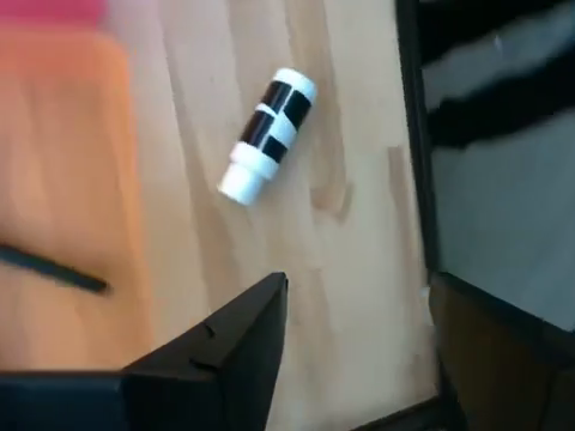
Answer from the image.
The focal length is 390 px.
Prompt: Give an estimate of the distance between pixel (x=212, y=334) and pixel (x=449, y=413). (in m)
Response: I'd say 0.359m.

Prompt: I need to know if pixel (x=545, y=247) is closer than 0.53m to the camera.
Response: Yes

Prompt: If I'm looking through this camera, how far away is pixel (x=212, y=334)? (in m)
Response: Maybe 0.070m.

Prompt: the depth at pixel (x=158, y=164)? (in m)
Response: It's roughly 0.281m from the lens.

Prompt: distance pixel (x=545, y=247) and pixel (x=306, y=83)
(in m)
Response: Approximately 0.307m.

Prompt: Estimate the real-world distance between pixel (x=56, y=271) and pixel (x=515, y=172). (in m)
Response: roughly 0.394m

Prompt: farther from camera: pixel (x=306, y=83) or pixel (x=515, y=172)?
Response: Pixel (x=515, y=172) is farther.

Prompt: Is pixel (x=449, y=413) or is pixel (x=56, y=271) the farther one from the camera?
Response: The more distant is pixel (x=449, y=413).

